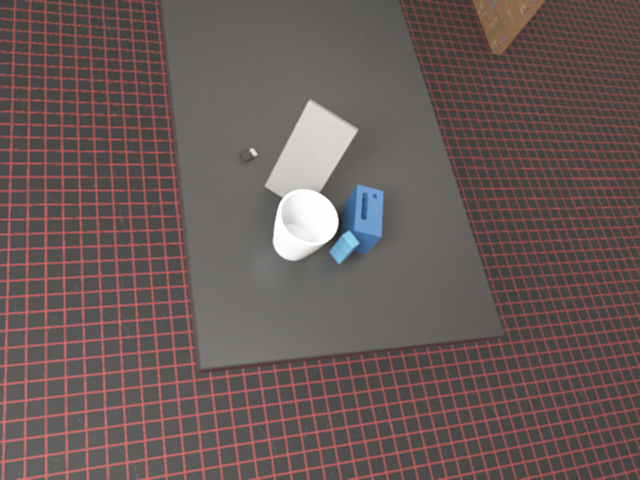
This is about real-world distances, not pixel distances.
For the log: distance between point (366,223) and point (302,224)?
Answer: roughly 0.107 m
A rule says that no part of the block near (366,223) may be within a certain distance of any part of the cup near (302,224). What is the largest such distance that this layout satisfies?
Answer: roughly 0.041 m
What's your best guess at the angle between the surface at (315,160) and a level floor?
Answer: roughly 74 degrees
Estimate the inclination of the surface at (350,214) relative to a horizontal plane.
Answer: roughly 90 degrees
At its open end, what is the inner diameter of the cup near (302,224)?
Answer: roughly 0.089 m
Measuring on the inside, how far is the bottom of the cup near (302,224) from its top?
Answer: roughly 0.086 m
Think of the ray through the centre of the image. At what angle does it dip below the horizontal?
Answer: roughly 58 degrees
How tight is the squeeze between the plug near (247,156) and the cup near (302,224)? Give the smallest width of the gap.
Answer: roughly 0.129 m
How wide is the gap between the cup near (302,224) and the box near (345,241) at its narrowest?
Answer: roughly 0.021 m
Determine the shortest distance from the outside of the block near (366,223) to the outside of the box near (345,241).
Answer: roughly 0.007 m
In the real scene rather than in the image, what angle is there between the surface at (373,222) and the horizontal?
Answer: roughly 0 degrees
